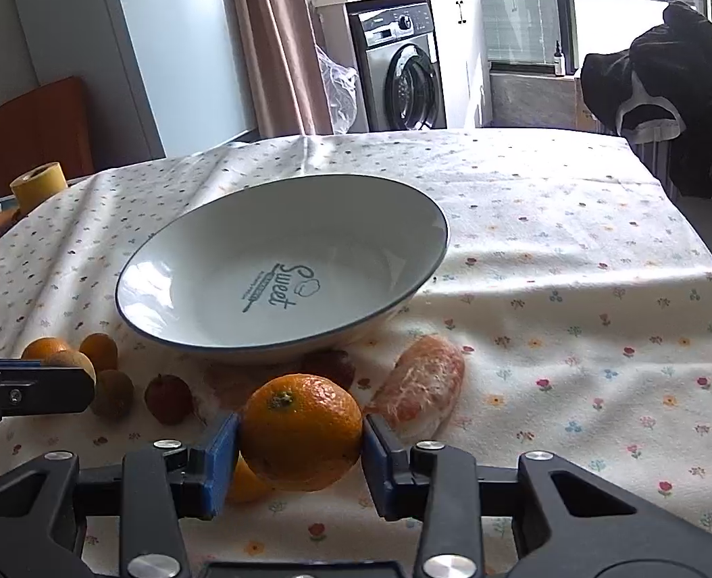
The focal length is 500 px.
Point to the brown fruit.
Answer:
(71,360)

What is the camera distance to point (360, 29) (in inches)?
63.20

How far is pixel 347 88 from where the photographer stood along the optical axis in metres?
1.585

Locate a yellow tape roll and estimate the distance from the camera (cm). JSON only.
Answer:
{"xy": [38, 183], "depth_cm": 58.1}

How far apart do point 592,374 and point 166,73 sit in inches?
45.00

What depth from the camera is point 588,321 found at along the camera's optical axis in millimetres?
258

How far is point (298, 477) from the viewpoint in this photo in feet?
0.411

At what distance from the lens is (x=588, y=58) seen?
1.070 metres

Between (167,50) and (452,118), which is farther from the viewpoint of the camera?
(452,118)

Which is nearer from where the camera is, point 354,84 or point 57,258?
point 57,258

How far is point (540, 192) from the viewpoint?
39.7 cm

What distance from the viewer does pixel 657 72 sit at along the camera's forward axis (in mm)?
929

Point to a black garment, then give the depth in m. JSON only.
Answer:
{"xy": [673, 80], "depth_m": 0.902}

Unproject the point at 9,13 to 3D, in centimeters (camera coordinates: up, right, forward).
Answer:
(83.9, -100.0, 106.5)

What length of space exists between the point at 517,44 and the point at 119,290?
295.9 cm

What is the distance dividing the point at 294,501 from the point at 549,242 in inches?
9.57

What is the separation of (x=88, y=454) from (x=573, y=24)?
2938mm

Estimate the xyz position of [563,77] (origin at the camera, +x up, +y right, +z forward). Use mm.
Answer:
(1129, 1138, 2389)

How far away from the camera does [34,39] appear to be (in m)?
1.108

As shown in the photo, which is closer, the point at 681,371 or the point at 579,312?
the point at 681,371

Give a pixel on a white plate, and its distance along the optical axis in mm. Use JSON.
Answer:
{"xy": [180, 288], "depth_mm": 327}
